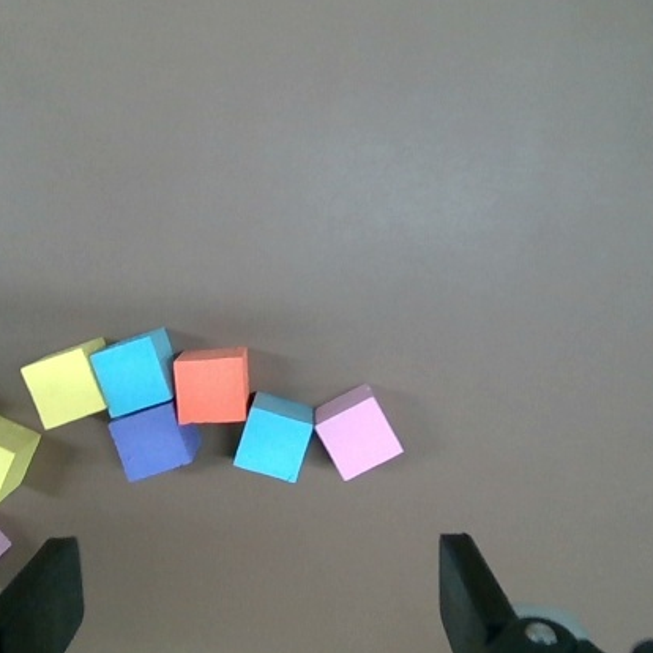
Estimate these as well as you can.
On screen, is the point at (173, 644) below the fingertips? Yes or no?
Yes.
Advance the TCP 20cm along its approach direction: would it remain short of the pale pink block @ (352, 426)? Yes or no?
yes
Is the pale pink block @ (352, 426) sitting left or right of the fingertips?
Should be right.
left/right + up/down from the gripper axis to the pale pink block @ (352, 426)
You'd move 6.0cm right and 7.8cm down.
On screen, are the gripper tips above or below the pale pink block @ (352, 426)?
In the camera image, the gripper tips are below the pale pink block @ (352, 426).
